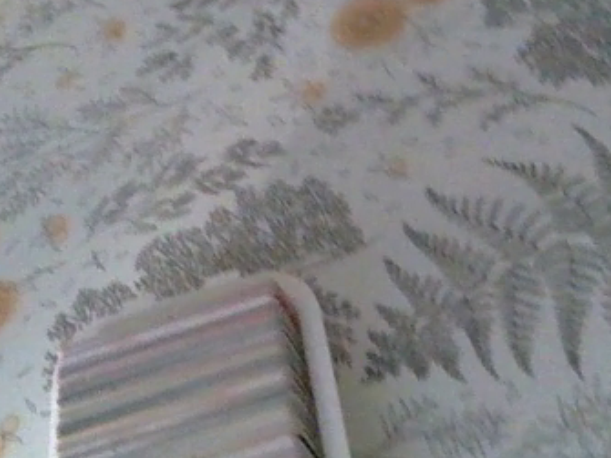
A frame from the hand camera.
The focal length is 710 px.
Could you check which is nearer to the camera, the tray at x=316, y=389 or point x=528, y=62? the tray at x=316, y=389
How far away from the viewer does point x=354, y=395 sit in centimetres? 28.8 cm
am i right that point x=104, y=457 is further from camera than point x=292, y=132
Return a boolean. false
Can you tell how far point x=112, y=150 is from the camera in centimetres? 38.1 cm
distance from point x=354, y=395 to the tray at x=316, y=389 in centimetres? 4.5 cm
In this image, is point x=88, y=429 over 20 cm away from the camera? Return a boolean. true
Estimate how far from the lens point x=506, y=238 is. (in centimetres) 29.9 cm
